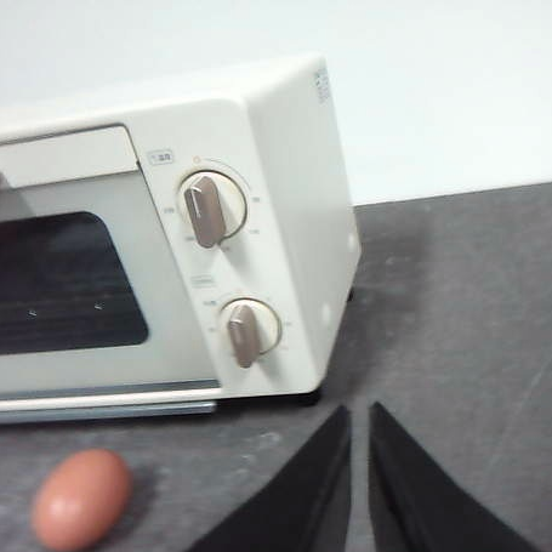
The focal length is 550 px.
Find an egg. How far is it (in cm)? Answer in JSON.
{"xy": [81, 498], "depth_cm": 28.5}
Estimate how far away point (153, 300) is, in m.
0.322
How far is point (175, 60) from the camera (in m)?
0.679
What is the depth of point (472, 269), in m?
0.510
